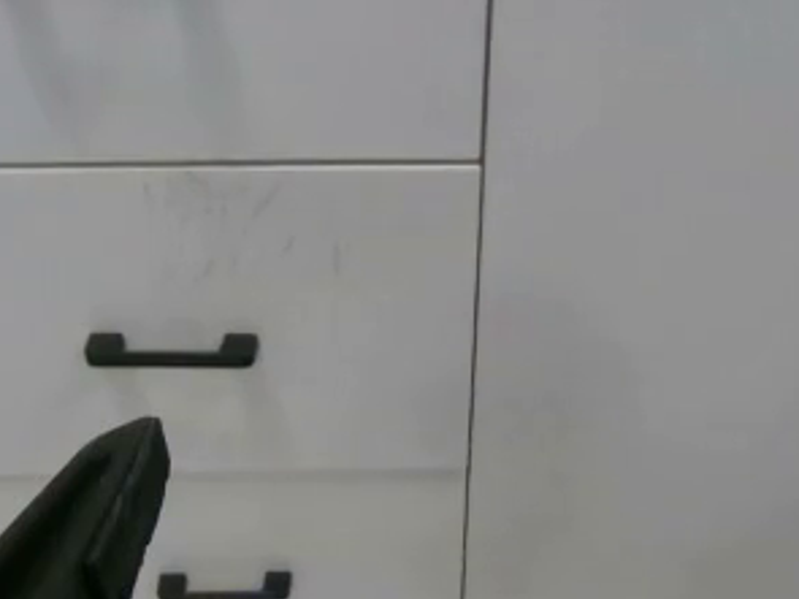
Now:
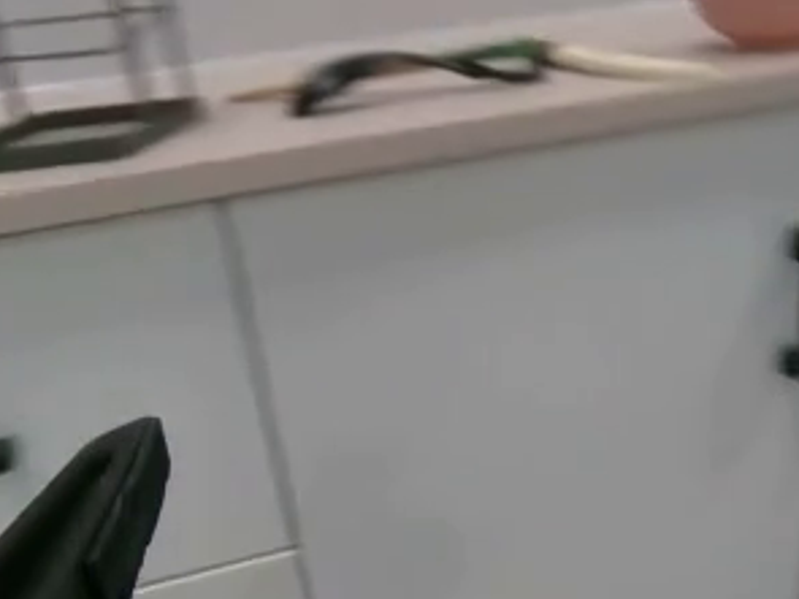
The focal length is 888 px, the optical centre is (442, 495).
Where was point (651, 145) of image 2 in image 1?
out of view
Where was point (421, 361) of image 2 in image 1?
out of view
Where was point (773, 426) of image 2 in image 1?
out of view
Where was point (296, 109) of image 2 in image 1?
out of view
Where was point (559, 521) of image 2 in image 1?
[790, 216]
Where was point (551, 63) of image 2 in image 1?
out of view
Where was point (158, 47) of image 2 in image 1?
out of view
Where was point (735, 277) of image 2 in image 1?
out of view
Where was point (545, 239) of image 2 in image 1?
out of view
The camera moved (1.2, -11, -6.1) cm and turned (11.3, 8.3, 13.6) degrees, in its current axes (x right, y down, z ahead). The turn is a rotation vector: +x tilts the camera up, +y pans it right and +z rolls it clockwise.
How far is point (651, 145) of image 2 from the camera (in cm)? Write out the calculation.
Match in image 1: out of view, so can't triangulate
Estimated depth ≈ 51.0 cm
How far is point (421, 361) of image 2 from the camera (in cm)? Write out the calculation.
Match in image 1: out of view, so can't triangulate
Estimated depth ≈ 53.4 cm
